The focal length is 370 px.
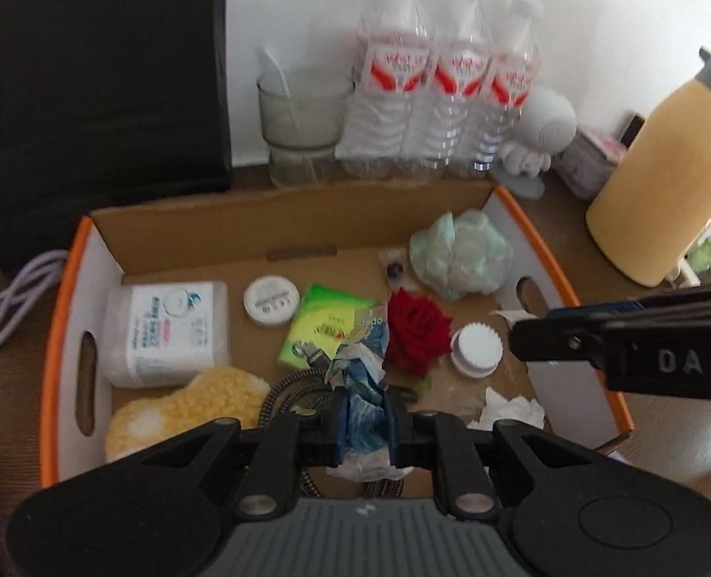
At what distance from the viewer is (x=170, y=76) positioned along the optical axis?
0.182m

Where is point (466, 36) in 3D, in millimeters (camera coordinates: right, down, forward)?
(97, -227, 266)

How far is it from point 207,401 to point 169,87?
0.619ft

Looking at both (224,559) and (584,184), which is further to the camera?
(584,184)

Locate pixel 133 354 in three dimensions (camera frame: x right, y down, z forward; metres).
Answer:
(-0.128, 0.037, 0.184)

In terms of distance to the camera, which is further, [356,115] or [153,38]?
[356,115]

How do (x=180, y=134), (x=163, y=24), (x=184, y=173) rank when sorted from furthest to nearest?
1. (x=184, y=173)
2. (x=180, y=134)
3. (x=163, y=24)

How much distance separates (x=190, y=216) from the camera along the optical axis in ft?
0.785

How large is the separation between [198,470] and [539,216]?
1.406 feet

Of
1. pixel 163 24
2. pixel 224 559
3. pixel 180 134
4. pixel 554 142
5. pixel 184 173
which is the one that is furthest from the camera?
pixel 554 142

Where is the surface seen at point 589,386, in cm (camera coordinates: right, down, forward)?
(15.6, 6.5, 20.6)

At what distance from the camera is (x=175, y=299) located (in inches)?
8.29

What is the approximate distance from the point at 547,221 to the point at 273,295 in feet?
1.056

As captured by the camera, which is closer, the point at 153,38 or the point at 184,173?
the point at 153,38

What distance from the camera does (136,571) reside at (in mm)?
35

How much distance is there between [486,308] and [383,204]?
0.119 m

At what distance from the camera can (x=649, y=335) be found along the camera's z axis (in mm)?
78

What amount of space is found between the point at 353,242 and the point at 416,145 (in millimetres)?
134

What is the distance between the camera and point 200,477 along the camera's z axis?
6.3 cm

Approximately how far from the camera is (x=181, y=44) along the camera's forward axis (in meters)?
0.167

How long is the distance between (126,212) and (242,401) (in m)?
0.157

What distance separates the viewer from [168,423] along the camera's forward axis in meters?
0.150

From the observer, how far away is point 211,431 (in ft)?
0.276
